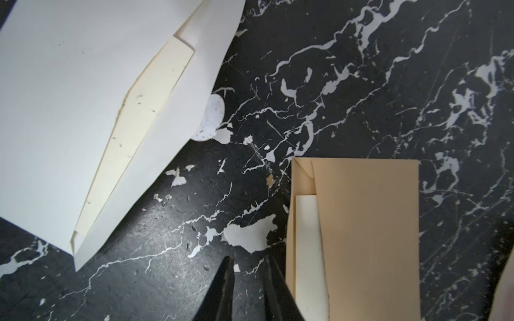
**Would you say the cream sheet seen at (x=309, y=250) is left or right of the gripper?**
right

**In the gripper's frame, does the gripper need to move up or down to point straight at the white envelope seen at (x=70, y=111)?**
up

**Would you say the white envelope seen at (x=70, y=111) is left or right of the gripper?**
left

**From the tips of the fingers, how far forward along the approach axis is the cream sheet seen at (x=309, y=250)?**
3.0 centimetres

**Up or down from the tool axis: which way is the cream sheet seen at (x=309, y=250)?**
down

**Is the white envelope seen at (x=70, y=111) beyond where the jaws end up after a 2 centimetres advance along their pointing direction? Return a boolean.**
true

